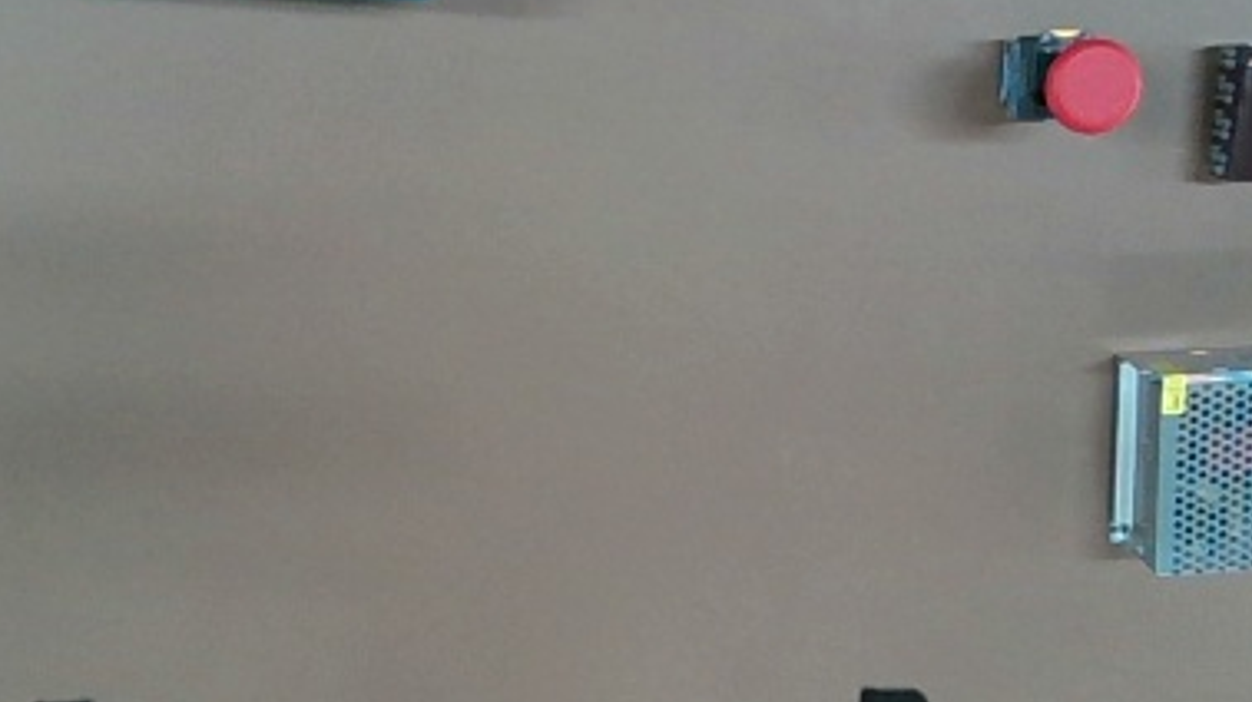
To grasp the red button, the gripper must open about 0.04m.
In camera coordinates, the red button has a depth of 0.51m.
